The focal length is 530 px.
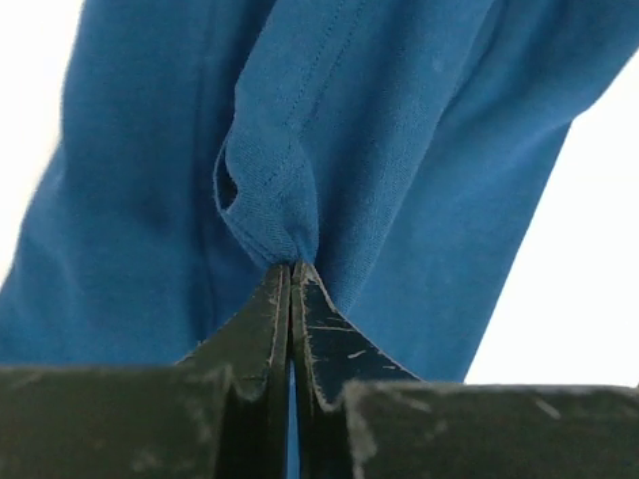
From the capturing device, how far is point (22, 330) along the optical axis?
0.648 ft

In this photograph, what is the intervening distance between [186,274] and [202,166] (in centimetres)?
4.1

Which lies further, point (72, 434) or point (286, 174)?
point (286, 174)

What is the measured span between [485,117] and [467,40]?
4.9cm

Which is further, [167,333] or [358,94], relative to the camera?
[167,333]

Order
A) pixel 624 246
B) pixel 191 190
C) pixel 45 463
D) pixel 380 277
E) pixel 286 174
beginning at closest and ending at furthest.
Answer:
pixel 45 463 → pixel 286 174 → pixel 191 190 → pixel 380 277 → pixel 624 246

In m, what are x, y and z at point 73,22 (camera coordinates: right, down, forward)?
(-0.090, -0.080, 0.185)

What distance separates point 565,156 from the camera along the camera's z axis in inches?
9.84

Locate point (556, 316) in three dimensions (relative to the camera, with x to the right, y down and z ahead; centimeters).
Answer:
(11.7, 3.8, 26.9)

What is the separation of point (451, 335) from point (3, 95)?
8.30 inches

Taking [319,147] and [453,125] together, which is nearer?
[319,147]

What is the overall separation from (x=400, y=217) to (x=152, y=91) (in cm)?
11.0

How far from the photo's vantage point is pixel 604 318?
277mm

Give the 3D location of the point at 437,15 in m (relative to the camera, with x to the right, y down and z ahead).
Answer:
(0.038, -0.072, 0.167)

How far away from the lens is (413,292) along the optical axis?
0.24m

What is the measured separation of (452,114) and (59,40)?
154 millimetres

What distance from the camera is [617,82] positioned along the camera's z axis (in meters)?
0.25

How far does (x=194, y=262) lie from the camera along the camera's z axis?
199 mm

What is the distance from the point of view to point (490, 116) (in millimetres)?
217

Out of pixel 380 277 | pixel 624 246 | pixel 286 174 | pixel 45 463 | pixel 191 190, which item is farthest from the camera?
pixel 624 246

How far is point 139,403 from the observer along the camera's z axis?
33 millimetres

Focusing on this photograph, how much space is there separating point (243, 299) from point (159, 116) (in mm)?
76

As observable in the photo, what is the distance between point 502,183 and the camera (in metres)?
0.23
